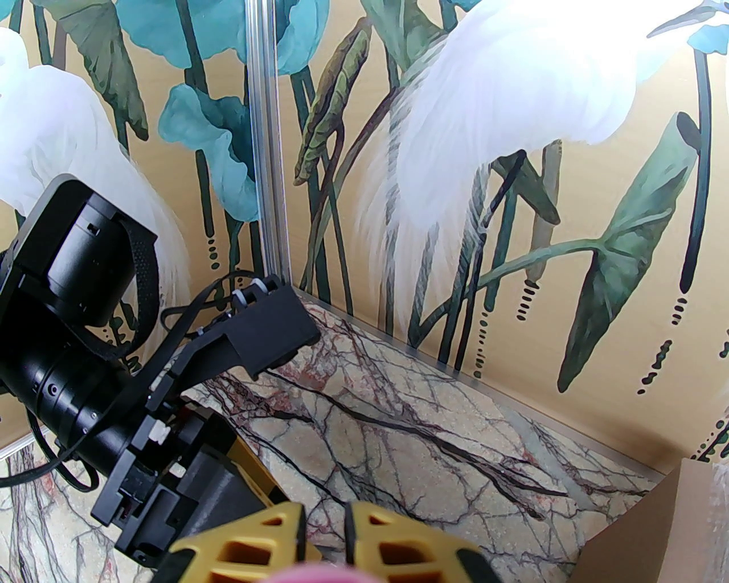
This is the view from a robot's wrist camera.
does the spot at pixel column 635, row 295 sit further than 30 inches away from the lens No.
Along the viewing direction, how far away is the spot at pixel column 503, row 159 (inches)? Around 13.9 inches.
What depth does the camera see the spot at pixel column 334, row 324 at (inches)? Around 23.5 inches.
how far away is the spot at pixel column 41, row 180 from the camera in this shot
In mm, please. Around 360 millimetres.
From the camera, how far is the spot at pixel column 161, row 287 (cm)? Around 56.4 centimetres.
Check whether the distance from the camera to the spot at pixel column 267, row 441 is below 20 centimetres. No.
